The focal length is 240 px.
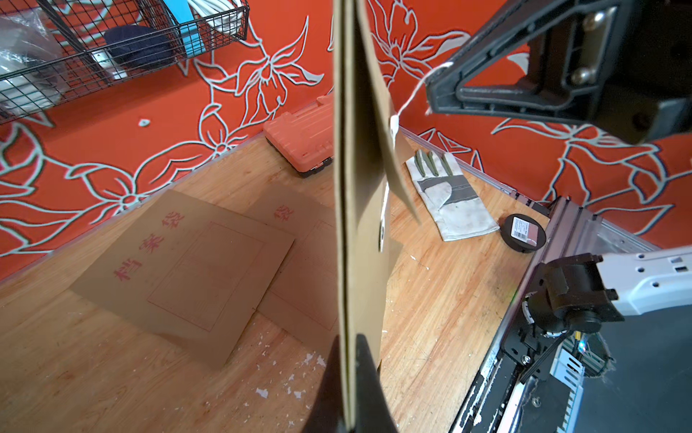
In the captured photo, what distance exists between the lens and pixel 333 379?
0.233 ft

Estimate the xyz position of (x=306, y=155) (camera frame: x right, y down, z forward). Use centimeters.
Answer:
(-10.2, -11.9, 57.2)

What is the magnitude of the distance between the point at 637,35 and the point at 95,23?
2.105 feet

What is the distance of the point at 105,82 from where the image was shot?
1.103 ft

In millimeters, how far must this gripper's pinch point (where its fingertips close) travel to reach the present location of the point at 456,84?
129

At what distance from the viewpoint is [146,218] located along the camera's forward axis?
52.6 cm

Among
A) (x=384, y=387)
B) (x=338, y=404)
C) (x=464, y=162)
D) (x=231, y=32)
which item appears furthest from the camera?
(x=464, y=162)

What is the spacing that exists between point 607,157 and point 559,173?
85 mm

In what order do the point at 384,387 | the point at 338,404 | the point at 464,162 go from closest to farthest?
the point at 338,404
the point at 384,387
the point at 464,162

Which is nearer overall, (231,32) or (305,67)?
(231,32)

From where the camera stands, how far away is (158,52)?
1.176ft

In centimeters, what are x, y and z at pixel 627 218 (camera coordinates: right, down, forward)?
(60.4, 1.9, 52.8)

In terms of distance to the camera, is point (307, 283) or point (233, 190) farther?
point (233, 190)

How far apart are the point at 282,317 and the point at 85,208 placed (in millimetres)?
480

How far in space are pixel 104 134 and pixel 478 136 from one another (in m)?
0.845

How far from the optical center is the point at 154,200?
0.559 m

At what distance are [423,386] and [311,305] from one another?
212 mm

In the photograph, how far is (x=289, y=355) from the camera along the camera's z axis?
390 millimetres

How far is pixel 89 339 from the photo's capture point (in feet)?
1.300

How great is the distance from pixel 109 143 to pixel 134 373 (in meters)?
0.404

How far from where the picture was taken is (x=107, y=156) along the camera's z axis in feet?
1.613

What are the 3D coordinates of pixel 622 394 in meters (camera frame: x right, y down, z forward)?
(0.418, 0.266, 0.372)

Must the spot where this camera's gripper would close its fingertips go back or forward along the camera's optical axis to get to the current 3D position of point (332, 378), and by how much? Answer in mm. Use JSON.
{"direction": "back", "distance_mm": 24}

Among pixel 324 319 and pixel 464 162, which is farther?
pixel 464 162

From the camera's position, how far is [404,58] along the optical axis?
2.215 feet

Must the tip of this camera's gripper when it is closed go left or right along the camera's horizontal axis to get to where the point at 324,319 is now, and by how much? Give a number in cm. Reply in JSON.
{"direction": "left", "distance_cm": 4.5}

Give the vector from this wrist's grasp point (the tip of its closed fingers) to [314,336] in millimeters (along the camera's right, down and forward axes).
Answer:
(-60, 148, 309)
